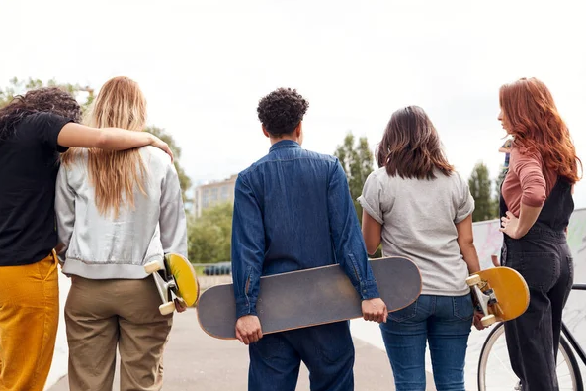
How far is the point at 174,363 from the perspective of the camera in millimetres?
7034

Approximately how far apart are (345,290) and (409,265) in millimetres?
310

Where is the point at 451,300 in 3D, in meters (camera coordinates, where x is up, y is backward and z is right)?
(-0.51, -3.07, 0.76)

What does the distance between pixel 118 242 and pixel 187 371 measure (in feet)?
12.9

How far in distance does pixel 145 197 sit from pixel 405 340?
1.42 m

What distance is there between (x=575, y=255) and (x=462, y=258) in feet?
8.40

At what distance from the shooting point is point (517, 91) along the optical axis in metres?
3.33

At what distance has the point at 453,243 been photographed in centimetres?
320

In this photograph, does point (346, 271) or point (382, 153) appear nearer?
point (346, 271)

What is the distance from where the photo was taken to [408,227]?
124 inches

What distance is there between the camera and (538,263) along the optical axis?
127 inches

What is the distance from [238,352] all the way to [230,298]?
5293 millimetres

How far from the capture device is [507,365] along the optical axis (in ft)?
15.0

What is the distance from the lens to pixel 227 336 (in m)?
2.80

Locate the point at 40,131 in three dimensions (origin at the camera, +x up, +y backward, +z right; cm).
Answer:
(29, -292, -116)

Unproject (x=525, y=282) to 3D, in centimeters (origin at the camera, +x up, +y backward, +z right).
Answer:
(-41, -302, 110)

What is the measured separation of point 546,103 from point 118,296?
7.68ft

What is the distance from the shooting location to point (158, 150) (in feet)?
10.3

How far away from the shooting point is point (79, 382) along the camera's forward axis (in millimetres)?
2994
